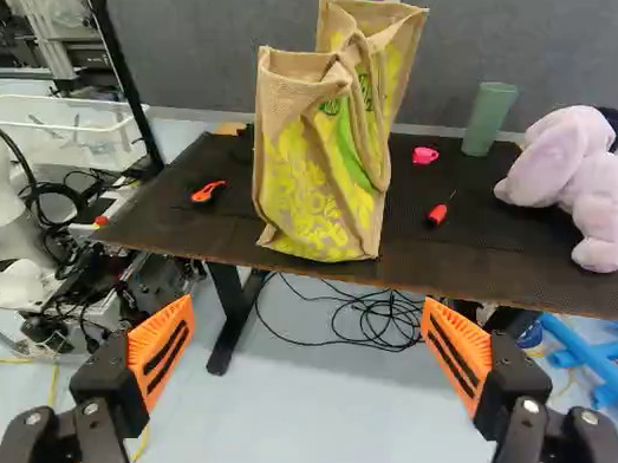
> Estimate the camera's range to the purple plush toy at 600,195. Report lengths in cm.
The camera sees the purple plush toy at 600,195 at a depth of 45.7 cm.
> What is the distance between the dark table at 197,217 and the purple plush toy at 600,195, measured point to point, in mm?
The straight-line distance between the dark table at 197,217 and the purple plush toy at 600,195 is 724 mm.
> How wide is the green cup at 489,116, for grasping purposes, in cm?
The real-world width of the green cup at 489,116 is close to 7.6 cm.
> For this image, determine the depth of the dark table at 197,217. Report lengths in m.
The camera sees the dark table at 197,217 at a depth of 0.583 m.
